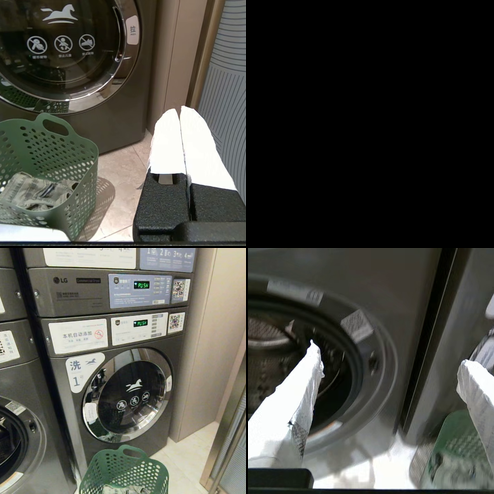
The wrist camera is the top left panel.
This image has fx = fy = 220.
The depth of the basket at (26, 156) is 94.6 cm.
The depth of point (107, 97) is 91.1 cm.
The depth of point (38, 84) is 80.6 cm.
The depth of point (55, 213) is 63.1 cm.
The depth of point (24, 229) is 61.6 cm.
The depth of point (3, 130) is 85.7 cm.
